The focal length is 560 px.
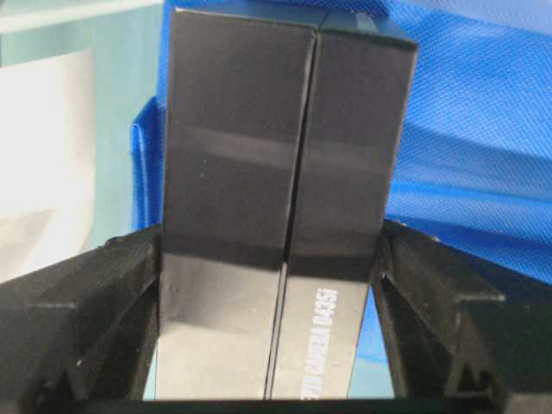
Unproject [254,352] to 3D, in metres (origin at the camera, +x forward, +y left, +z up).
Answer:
(0.147, 0.005, -0.036)

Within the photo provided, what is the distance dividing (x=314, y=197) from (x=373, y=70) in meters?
0.03

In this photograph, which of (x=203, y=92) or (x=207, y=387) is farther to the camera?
(x=207, y=387)

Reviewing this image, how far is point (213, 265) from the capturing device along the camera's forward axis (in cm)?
13.8

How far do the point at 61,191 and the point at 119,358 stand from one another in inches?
2.61

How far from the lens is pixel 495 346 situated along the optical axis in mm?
81

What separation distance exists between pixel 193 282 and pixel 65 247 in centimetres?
5.9

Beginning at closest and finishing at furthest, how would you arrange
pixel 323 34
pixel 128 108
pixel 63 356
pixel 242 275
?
pixel 63 356, pixel 323 34, pixel 242 275, pixel 128 108

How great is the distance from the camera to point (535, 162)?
0.20 m

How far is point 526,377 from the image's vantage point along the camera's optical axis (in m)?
0.08

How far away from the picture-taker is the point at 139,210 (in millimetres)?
215

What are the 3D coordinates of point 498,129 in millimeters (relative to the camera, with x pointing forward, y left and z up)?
(200, -81, 30)

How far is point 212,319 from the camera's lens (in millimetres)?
145

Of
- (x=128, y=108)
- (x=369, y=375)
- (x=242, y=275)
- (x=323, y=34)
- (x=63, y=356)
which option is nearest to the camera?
(x=63, y=356)

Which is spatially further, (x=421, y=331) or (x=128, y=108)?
(x=128, y=108)

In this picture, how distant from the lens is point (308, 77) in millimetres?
116

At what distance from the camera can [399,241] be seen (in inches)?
5.00

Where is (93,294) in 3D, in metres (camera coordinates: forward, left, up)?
(0.100, 0.032, -0.014)

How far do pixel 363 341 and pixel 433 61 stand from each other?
0.391 ft

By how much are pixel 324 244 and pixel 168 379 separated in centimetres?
6.1

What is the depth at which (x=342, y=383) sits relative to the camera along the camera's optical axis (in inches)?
5.80

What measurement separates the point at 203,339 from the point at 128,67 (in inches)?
3.82

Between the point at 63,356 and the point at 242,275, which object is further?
the point at 242,275
